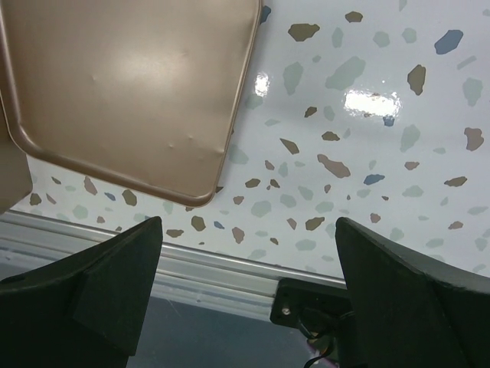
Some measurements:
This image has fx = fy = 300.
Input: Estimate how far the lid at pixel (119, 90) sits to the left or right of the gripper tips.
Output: 10.1 centimeters left or so.
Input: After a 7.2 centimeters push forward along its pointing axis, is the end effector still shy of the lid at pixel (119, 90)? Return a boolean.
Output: True
